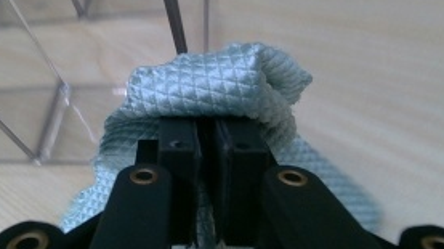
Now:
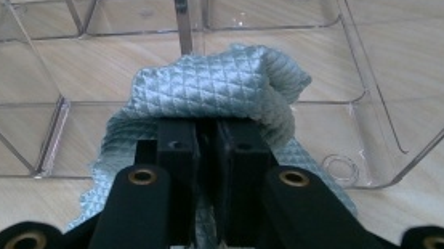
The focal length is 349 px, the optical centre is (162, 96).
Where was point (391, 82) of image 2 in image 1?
hidden
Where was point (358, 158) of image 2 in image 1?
hidden
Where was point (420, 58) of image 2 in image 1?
[279, 25]
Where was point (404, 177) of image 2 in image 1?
hidden
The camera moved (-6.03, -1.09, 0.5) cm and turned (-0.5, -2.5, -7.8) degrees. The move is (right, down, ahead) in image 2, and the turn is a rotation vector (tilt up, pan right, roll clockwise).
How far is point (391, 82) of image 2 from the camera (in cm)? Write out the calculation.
Same point in image 1: hidden, so can't triangulate
Estimated depth ≈ 17.9 cm
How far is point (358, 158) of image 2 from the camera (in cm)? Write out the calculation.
Same point in image 1: hidden, so can't triangulate
Estimated depth ≈ 15.7 cm
